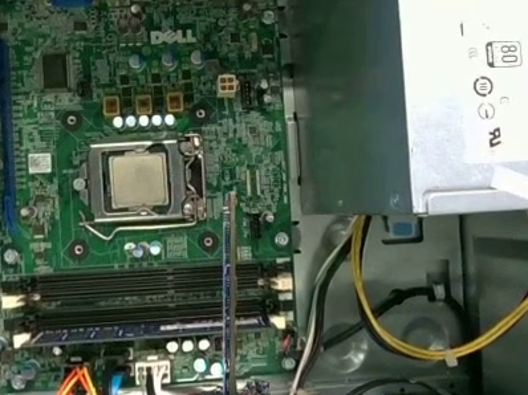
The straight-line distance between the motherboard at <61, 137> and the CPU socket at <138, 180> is 5 centimetres.
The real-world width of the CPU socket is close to 5 centimetres.
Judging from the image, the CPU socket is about 7 centimetres long.
